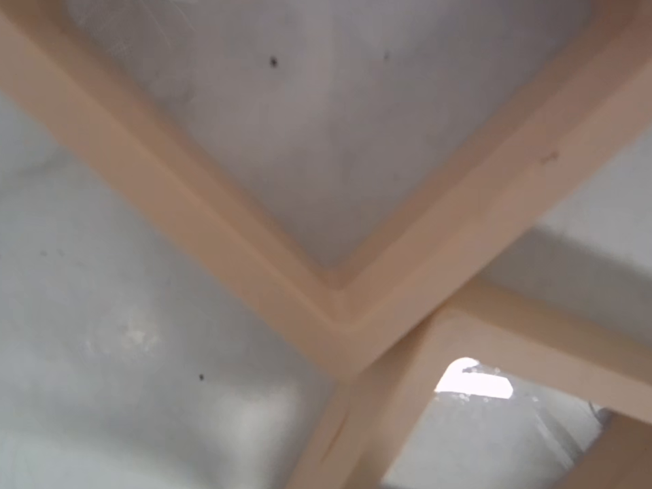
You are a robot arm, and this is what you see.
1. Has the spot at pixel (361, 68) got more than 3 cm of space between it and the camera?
yes
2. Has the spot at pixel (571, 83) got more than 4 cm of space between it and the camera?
yes
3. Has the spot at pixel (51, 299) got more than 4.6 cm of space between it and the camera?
yes
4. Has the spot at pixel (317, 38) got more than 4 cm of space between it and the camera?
yes
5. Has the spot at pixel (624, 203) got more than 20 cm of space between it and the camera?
no
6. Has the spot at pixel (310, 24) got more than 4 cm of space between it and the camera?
yes
